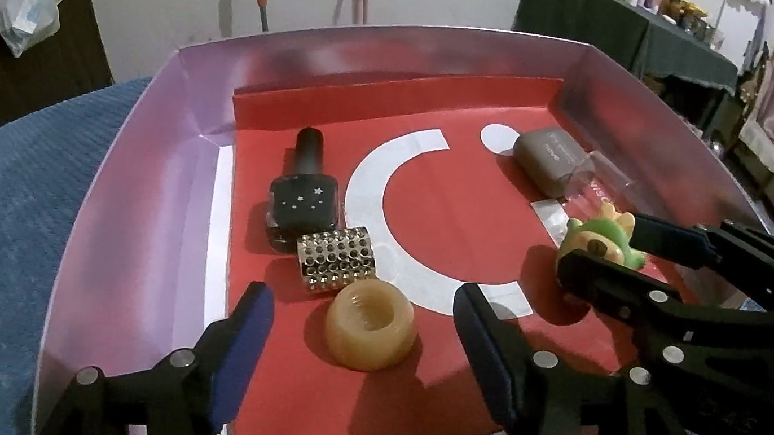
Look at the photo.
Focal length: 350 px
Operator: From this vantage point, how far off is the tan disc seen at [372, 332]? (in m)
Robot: It's roughly 0.122 meters from the lens.
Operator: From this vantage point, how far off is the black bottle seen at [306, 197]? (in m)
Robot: It's roughly 0.162 meters from the lens.
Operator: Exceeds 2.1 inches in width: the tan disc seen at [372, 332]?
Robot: nope
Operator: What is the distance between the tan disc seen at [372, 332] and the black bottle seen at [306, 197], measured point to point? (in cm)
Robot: They're about 7.0 centimeters apart.
